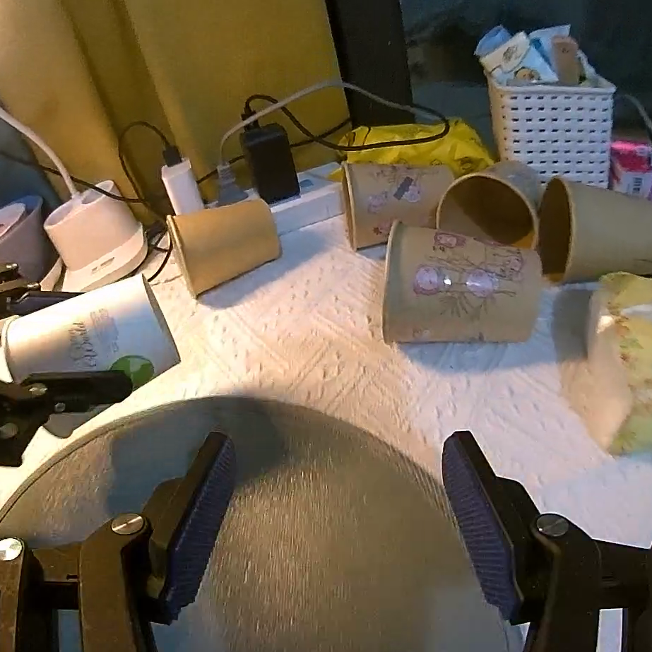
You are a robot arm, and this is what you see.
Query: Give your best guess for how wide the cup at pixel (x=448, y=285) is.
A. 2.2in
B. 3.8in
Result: A.
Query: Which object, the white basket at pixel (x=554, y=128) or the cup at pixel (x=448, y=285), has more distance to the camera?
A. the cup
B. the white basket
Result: B.
